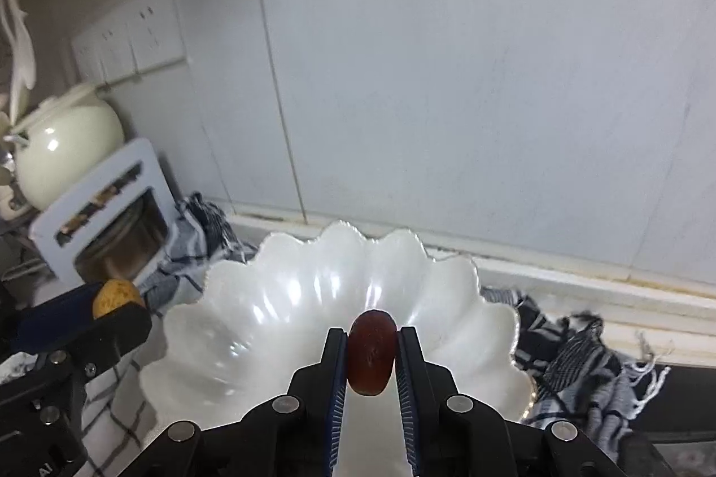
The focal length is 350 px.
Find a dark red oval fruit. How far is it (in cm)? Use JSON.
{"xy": [370, 340], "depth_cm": 11.5}
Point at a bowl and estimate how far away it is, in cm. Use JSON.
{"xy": [260, 320], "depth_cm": 30.5}
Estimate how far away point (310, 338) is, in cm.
30.5
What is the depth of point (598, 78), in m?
0.181
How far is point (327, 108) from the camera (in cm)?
27.5
